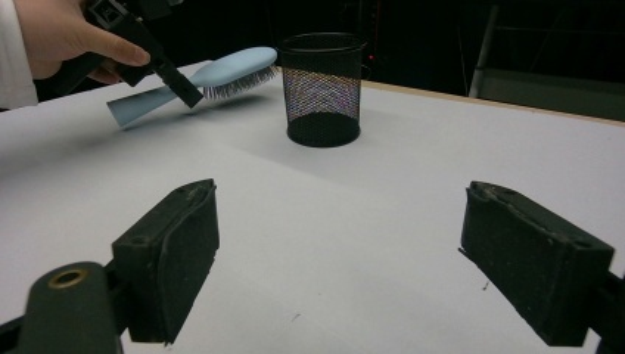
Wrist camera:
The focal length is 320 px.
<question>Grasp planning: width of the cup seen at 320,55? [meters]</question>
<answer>0.075 m</answer>
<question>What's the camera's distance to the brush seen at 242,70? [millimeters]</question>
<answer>406 mm</answer>
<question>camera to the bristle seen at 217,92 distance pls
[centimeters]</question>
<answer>41.8 cm</answer>
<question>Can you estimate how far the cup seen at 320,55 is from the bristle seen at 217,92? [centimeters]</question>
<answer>18.8 cm</answer>
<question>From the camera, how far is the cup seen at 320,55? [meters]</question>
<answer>0.283 m</answer>
